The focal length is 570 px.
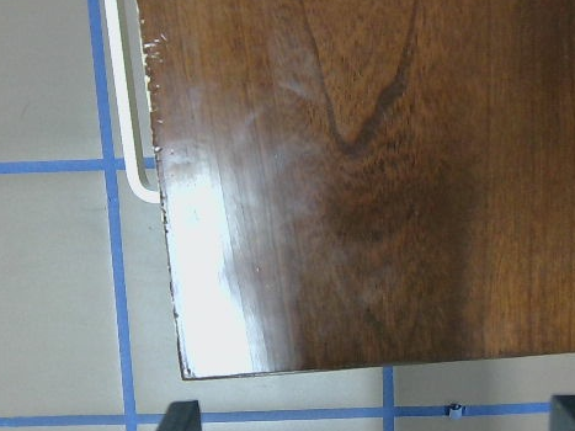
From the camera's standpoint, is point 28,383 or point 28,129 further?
point 28,383

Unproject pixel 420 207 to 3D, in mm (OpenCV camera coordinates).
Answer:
(68, -4, 288)

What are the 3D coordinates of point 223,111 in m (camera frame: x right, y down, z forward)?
(-0.032, -0.052, 0.288)

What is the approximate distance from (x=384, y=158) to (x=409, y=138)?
0.62 inches

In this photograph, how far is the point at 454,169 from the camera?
0.283 m

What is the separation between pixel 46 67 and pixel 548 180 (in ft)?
1.396

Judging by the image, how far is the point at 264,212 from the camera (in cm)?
29.4

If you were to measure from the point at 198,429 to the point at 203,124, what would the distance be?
6.94 inches

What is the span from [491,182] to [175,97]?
165 millimetres

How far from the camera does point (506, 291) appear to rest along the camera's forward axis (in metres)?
0.290

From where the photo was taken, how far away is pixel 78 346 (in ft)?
1.782

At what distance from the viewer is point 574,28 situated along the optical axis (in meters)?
0.269

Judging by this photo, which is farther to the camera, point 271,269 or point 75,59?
point 75,59

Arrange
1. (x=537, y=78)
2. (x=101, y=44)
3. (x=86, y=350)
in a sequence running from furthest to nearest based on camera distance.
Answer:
(x=86, y=350) > (x=101, y=44) > (x=537, y=78)

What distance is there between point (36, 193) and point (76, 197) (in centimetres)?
3.7

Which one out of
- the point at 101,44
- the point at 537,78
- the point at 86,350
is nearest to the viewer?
the point at 537,78

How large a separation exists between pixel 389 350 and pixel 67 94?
369 mm

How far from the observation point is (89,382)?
1.795ft

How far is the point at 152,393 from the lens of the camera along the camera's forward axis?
544 millimetres

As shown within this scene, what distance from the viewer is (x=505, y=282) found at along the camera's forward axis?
290 millimetres

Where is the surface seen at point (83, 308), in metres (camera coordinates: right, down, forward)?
(-0.186, 0.085, 0.537)

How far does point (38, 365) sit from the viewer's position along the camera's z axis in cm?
54.9

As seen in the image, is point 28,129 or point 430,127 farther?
point 28,129
